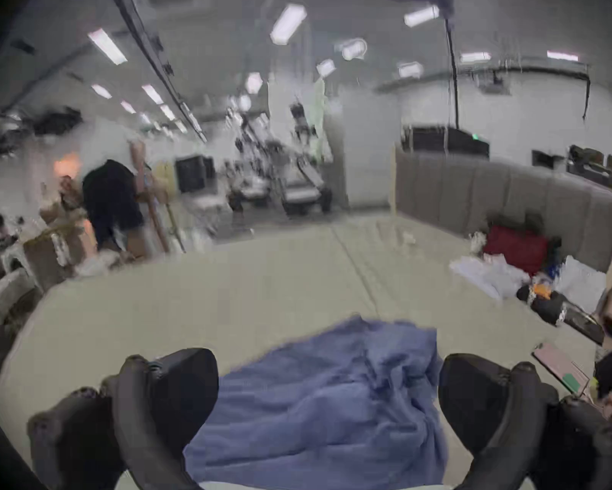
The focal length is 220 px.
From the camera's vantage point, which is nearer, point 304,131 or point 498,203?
point 498,203

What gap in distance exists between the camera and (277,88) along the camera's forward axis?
15.731 ft

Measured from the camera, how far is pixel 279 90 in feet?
15.85

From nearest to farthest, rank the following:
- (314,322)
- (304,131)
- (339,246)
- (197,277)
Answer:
(314,322) → (197,277) → (339,246) → (304,131)

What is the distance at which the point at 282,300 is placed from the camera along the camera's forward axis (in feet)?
1.73

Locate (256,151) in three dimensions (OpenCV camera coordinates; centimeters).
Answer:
(-81.5, -149.9, 325.9)

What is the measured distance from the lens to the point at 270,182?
3802 mm

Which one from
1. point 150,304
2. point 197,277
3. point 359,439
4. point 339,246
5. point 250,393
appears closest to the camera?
point 359,439

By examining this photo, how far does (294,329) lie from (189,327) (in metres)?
0.25

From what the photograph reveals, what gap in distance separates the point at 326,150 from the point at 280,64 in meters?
3.60

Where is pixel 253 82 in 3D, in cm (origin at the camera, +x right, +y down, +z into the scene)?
(-181.1, -520.0, 565.7)

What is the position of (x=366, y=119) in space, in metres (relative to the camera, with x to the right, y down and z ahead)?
(0.849, -1.860, 2.787)

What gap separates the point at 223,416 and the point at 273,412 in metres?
0.08

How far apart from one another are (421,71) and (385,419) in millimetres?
8753

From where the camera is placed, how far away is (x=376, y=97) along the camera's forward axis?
2.67m

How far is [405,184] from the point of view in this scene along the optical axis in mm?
1066

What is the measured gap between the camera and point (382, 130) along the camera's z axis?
113.82 inches

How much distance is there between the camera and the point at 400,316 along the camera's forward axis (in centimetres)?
43.3

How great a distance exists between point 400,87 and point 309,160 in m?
6.69

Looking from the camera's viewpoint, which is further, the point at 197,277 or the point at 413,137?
the point at 413,137

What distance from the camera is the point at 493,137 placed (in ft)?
12.58

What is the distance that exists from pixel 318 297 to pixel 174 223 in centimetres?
209.7

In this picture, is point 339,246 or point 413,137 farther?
point 413,137
